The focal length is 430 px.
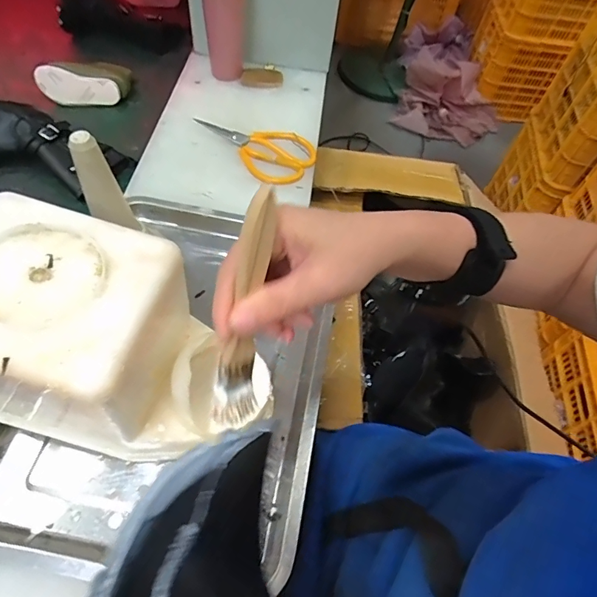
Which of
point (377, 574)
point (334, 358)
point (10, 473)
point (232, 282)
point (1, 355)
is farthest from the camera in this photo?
point (334, 358)

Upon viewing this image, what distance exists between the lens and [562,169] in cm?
132.4

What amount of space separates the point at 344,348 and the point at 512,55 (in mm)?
2187

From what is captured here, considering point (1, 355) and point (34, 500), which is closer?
point (1, 355)

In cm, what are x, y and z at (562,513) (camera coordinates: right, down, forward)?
(12.9, 10.5, 21.0)

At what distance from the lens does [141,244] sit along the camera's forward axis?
0.314m

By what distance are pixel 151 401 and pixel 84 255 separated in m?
0.134

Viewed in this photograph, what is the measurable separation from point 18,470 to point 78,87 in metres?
0.610

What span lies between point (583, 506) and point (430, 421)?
0.404 meters

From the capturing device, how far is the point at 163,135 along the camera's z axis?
63.9 centimetres

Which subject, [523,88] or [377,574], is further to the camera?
[523,88]

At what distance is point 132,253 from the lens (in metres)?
0.308

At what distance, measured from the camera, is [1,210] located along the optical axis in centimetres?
31.0

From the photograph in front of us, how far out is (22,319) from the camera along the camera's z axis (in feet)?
0.889

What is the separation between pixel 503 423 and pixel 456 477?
317 millimetres

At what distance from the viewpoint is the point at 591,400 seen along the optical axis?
96.1 centimetres

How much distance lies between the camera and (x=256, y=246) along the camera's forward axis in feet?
0.714

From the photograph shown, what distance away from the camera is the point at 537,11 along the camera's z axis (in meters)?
2.024

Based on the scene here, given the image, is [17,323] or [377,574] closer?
[17,323]

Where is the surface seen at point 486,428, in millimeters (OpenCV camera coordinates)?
(297, 206, 681)

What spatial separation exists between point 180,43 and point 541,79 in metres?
2.075

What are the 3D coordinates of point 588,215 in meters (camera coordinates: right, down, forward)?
(0.806, -0.230, 1.199)

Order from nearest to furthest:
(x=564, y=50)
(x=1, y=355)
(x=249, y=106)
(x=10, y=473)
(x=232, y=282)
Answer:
(x=232, y=282)
(x=1, y=355)
(x=10, y=473)
(x=249, y=106)
(x=564, y=50)
